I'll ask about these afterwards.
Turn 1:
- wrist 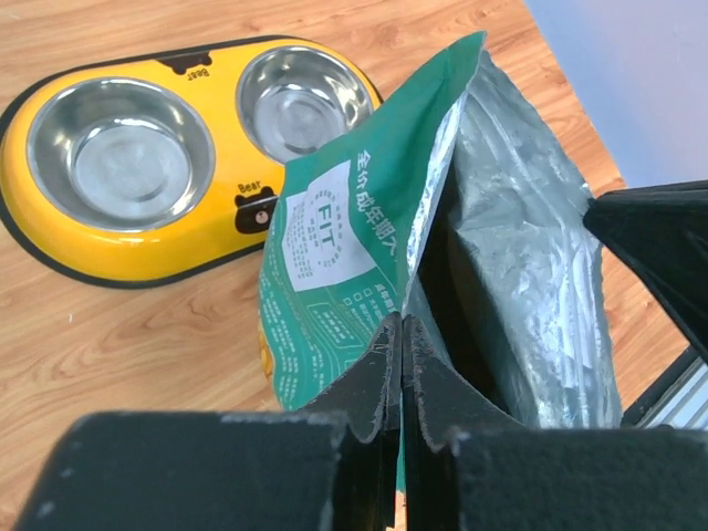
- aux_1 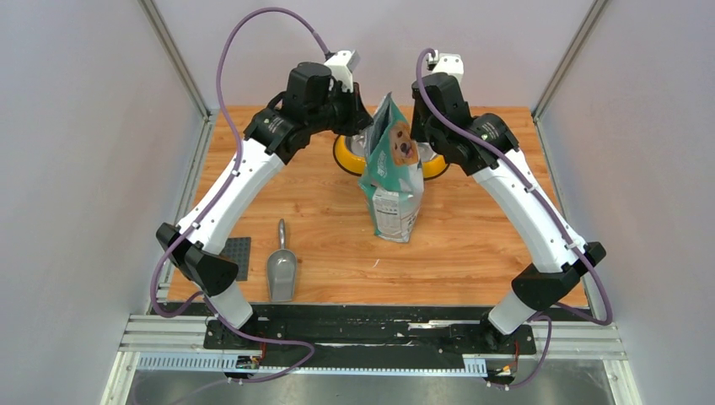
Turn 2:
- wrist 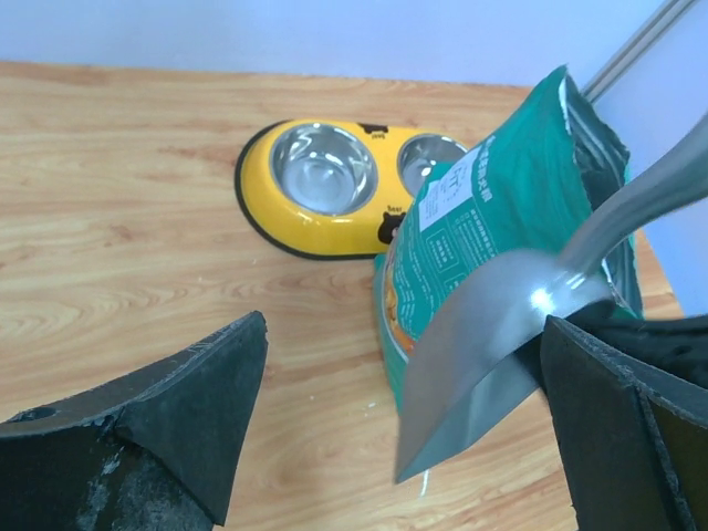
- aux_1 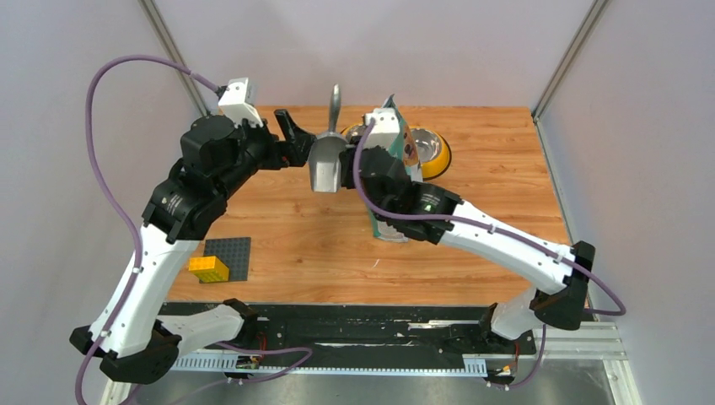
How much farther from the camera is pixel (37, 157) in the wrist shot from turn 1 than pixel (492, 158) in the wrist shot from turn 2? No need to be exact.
8 cm
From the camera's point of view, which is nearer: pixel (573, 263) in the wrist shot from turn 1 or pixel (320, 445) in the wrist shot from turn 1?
pixel (320, 445) in the wrist shot from turn 1
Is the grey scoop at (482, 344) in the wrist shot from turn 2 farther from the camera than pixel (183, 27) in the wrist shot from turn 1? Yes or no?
no
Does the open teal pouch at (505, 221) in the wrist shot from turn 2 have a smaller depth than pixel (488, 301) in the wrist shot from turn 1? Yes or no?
no
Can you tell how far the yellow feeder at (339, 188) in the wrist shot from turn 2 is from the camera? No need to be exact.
around 65 cm
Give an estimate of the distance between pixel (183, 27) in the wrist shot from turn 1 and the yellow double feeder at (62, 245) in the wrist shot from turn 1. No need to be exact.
around 26 cm
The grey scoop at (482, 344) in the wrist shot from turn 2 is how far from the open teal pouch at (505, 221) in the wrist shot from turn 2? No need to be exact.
around 17 cm
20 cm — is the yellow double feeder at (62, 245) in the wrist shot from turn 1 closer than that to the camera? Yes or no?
no
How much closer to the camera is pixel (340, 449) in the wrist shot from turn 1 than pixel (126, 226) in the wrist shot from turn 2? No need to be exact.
54 cm
